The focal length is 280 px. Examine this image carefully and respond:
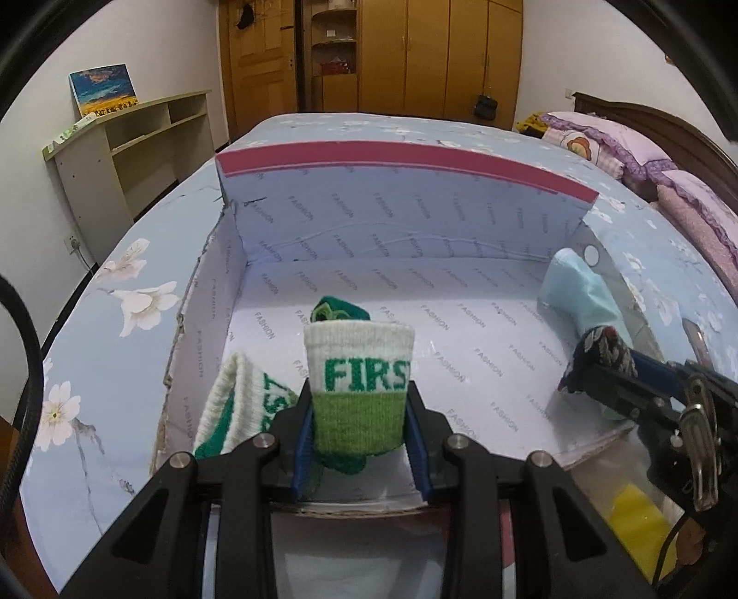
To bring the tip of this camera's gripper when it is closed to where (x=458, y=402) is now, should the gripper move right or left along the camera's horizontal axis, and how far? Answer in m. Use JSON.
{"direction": "right", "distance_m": 0.055}

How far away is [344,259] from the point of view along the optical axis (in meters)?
0.207

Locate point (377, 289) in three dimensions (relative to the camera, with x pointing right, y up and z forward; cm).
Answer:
(1.4, 1.7, 18.9)

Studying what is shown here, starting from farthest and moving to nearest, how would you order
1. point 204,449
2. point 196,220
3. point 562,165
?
point 562,165
point 196,220
point 204,449

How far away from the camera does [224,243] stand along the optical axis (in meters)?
0.156

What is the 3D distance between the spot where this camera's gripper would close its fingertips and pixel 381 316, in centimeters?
5.7

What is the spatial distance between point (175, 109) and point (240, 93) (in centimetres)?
150.5

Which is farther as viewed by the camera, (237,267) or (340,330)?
(237,267)

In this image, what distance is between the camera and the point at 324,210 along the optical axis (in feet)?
0.568

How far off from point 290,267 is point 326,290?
0.036 meters

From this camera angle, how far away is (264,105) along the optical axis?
7.420ft

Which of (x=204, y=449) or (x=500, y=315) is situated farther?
(x=500, y=315)

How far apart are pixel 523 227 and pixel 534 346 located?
94mm

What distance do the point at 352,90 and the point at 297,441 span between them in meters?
2.884

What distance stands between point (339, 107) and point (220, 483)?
9.621 ft

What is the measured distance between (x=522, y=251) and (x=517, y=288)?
0.131 ft

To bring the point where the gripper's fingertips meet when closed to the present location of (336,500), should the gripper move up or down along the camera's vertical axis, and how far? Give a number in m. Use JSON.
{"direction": "down", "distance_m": 0.050}

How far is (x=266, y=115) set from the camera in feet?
7.695

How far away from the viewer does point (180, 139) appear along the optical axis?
4.603ft

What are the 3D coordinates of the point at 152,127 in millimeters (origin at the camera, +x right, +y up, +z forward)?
(-1058, 975, 927)

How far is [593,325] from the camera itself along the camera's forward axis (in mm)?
133

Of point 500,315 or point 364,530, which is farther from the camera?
point 500,315

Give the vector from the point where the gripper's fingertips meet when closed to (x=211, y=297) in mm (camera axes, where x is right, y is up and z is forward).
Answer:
(-79, 44, 10)

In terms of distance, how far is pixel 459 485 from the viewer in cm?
6.2

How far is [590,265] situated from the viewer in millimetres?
172

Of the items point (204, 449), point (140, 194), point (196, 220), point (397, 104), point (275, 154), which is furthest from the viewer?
point (397, 104)

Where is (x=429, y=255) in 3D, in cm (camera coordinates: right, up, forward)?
(5.7, 4.6, 21.0)
